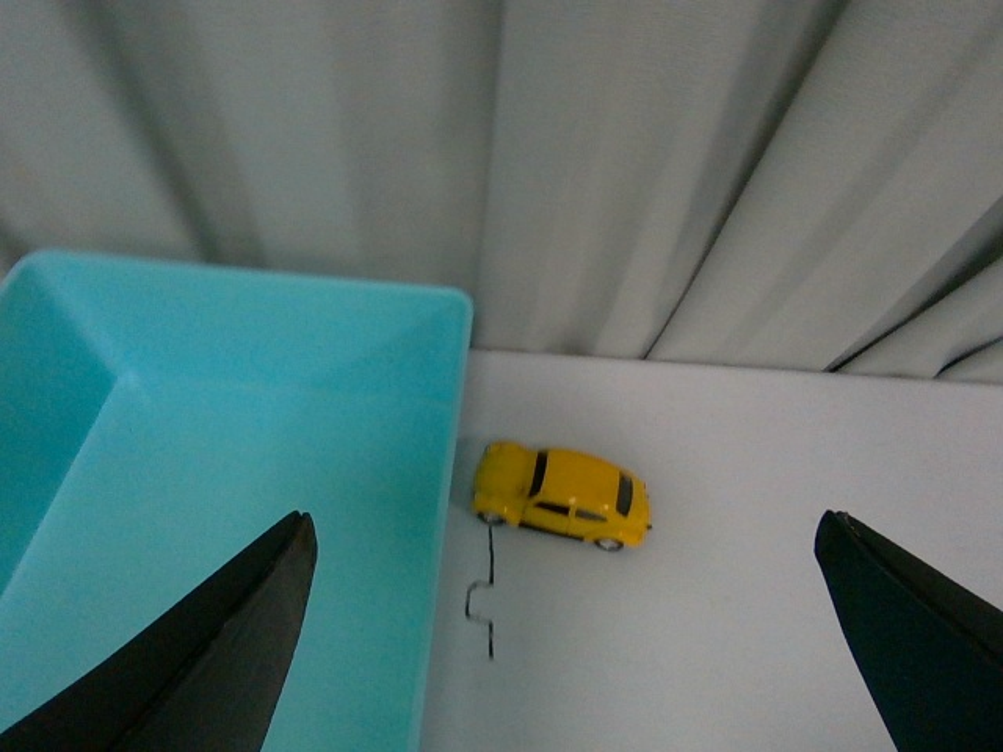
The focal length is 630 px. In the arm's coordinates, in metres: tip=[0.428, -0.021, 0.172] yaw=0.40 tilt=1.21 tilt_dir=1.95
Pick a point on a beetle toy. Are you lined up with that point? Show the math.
Beetle toy: at (563, 495)
Where the gripper would land if lowered straight down: below the picture
Offset right in the picture ≈ 0.040 m
Offset up in the picture ≈ 0.123 m
Picture right, in the arm's axes = (cos(yaw), sin(yaw)) = (cos(0.40), sin(0.40)) = (0.921, 0.389)
Picture up, in the arm's axes = (-sin(yaw), cos(yaw)) = (-0.389, 0.921)
Move = offset right × picture right + offset up × picture up = 0.040 × (0.921, 0.389) + 0.123 × (-0.389, 0.921) = (-0.011, 0.129) m
New position = tip + move = (0.428, -0.021) + (-0.011, 0.129) = (0.417, 0.108) m
Distance to move = √((-0.011)² + 0.129²) = 0.129 m
Lined up (within 0.02 m)? 0.129 ≥ 0.02, so no
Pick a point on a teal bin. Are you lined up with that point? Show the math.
Teal bin: at (447, 329)
Where the gripper would land if lowered straight down: below the picture
Offset right in the picture ≈ -0.028 m
Offset up in the picture ≈ 0.201 m
Picture right, in the arm's axes = (cos(yaw), sin(yaw)) = (cos(0.40), sin(0.40)) = (0.921, 0.389)
Picture up, in the arm's axes = (-sin(yaw), cos(yaw)) = (-0.389, 0.921)
Move = offset right × picture right + offset up × picture up = -0.028 × (0.921, 0.389) + 0.201 × (-0.389, 0.921) = (-0.104, 0.174) m
New position = tip + move = (0.428, -0.021) + (-0.104, 0.174) = (0.324, 0.153) m
Distance to move = √((-0.104)² + 0.174²) = 0.203 m
Lined up (within 0.02 m)? 0.203 ≥ 0.02, so no
